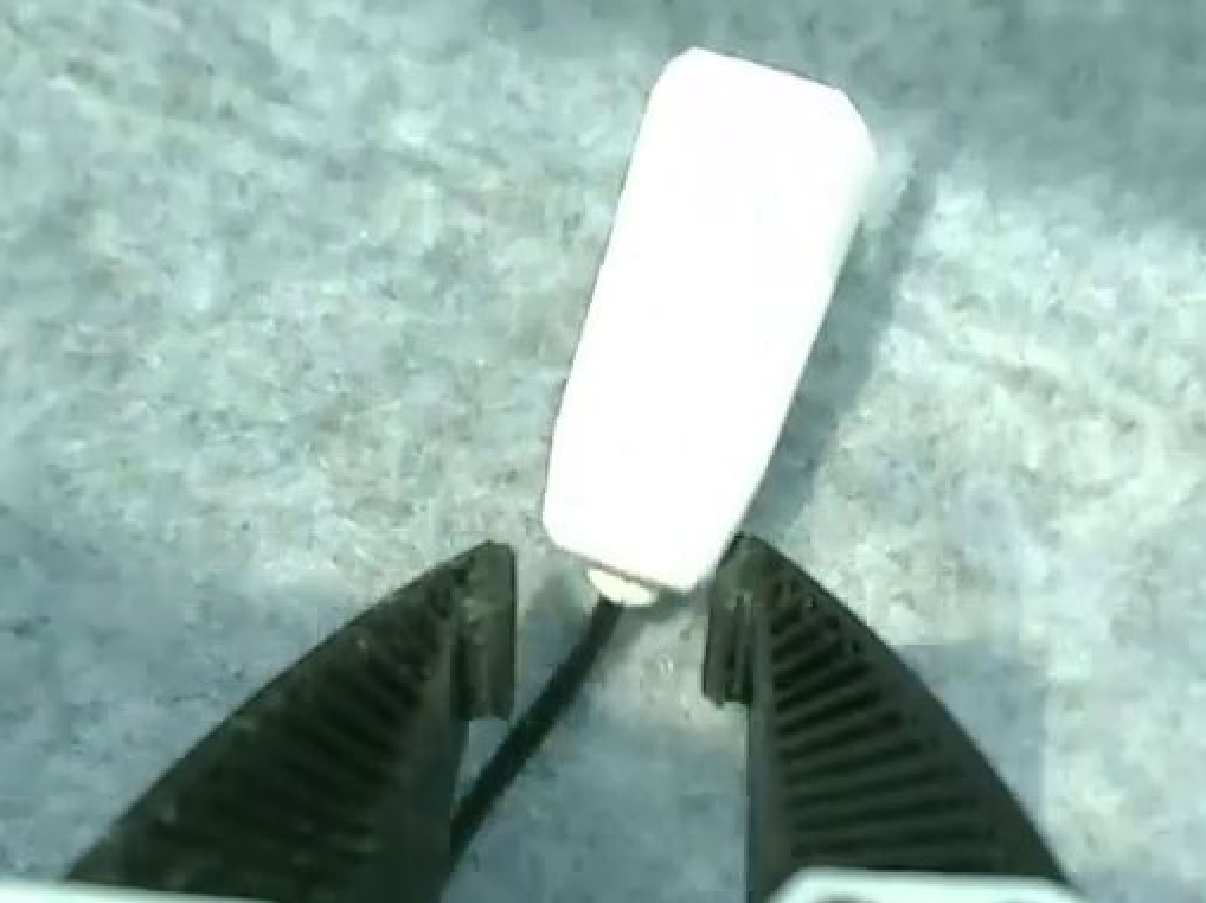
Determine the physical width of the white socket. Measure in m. 0.024 meters
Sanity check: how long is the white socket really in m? 0.064 meters
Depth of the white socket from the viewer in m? 0.110 meters
